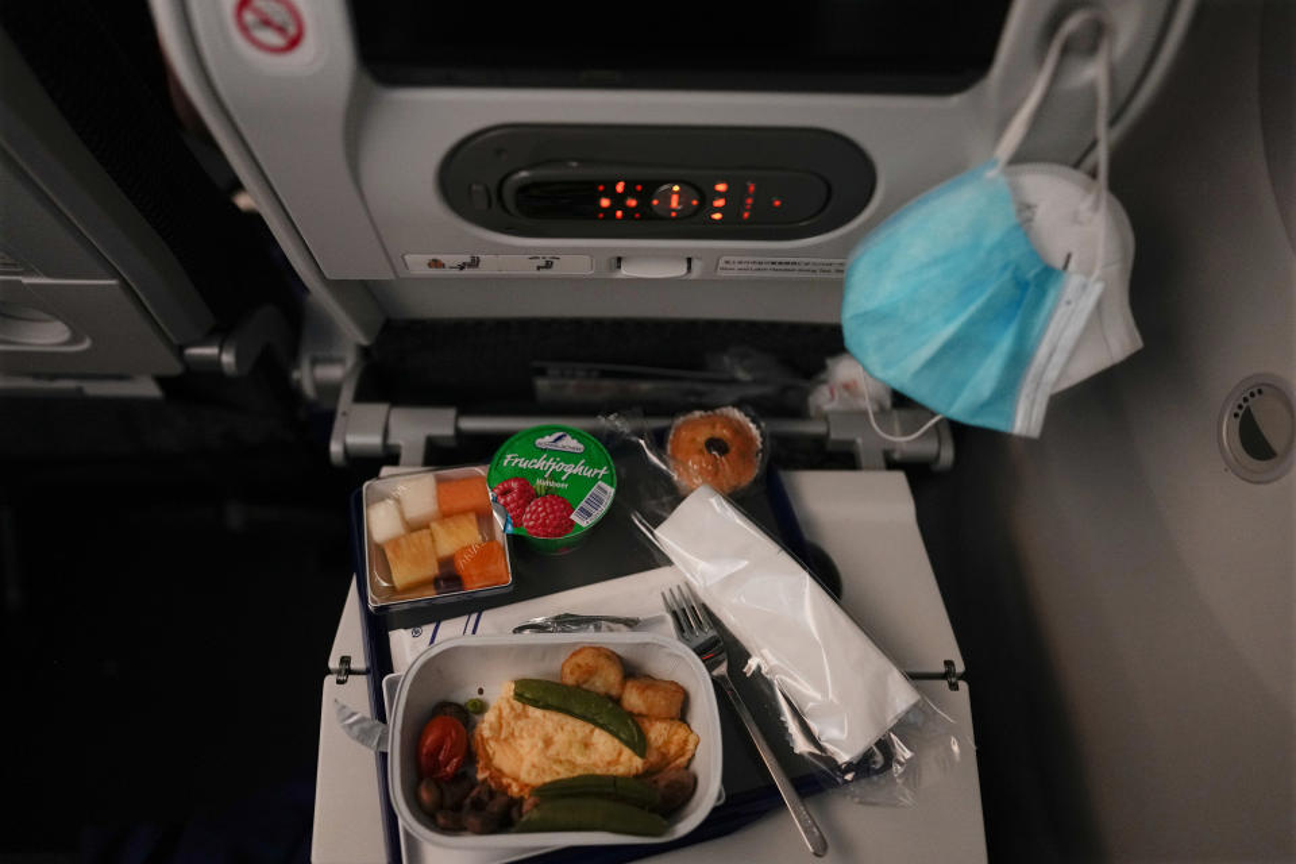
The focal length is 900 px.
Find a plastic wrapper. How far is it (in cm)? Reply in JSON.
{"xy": [795, 641], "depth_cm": 55.0}
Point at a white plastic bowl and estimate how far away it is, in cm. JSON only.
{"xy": [542, 660], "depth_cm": 53.9}
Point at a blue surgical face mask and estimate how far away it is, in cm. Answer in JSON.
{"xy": [975, 286], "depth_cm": 46.0}
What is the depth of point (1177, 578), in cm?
53.3
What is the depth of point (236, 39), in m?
0.423
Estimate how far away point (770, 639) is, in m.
0.554
